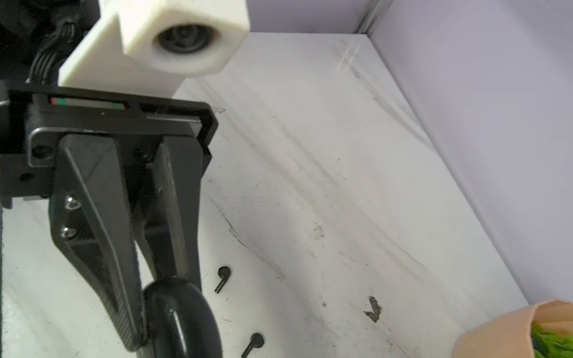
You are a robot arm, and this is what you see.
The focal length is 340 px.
Of the two, the black charging case at pixel column 182, row 348 and point column 451, row 110, the one nearest the camera is the black charging case at pixel column 182, row 348.
The additional distance from the camera to the bench at pixel column 312, row 187, beyond point column 123, row 304, is 0.417 m.
In the real scene, the bench at pixel column 312, row 187 and the black charging case at pixel column 182, row 348 are separated by 0.436 m, point to point.
In this image, the depth of point column 514, row 88 is roughly 0.607 m.
The depth at point column 371, row 84 is 0.734 m.
In camera coordinates, point column 346, row 312 has a depth of 0.448 m.
